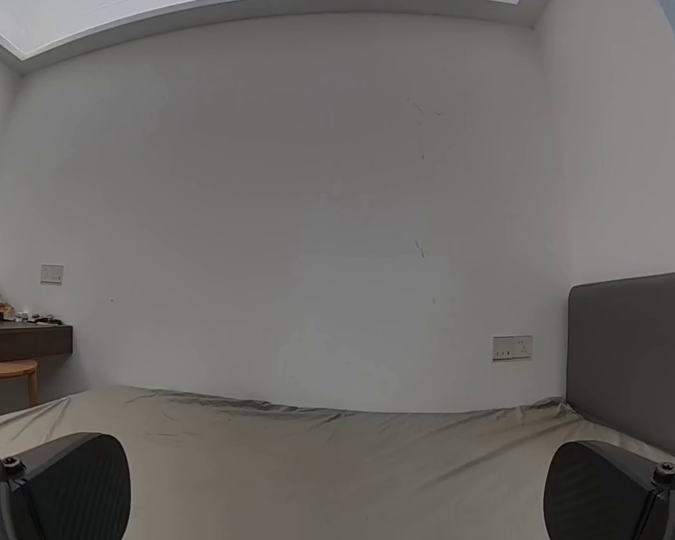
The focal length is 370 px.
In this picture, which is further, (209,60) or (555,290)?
(209,60)

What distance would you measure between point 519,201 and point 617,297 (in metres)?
0.608

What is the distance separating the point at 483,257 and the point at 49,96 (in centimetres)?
263.1

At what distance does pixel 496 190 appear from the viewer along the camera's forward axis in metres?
1.447

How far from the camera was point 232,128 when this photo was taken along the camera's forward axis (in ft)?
5.074

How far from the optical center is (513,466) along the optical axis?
82.5 centimetres

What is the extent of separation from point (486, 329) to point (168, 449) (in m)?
1.215

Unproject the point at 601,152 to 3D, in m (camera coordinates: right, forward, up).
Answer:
(1.016, 1.133, 0.444)

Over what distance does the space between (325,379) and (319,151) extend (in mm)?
944

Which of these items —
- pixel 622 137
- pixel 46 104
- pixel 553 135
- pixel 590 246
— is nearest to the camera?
pixel 622 137

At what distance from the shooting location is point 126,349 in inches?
58.47

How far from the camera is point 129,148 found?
1.577 metres

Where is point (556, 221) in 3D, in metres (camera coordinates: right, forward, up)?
(0.956, 1.415, 0.207)

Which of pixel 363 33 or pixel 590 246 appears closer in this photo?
pixel 590 246

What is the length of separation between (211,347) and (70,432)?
693mm

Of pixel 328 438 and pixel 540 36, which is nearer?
pixel 328 438

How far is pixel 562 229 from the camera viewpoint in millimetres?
1409

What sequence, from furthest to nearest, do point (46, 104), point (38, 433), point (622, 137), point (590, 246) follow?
1. point (46, 104)
2. point (590, 246)
3. point (622, 137)
4. point (38, 433)

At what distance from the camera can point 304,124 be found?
5.007ft

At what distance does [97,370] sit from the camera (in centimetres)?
148.7

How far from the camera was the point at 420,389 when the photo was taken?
1393 mm

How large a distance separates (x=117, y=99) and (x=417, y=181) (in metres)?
1.619

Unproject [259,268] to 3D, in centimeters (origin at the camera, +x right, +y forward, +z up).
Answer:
(-31.6, 147.7, 0.6)
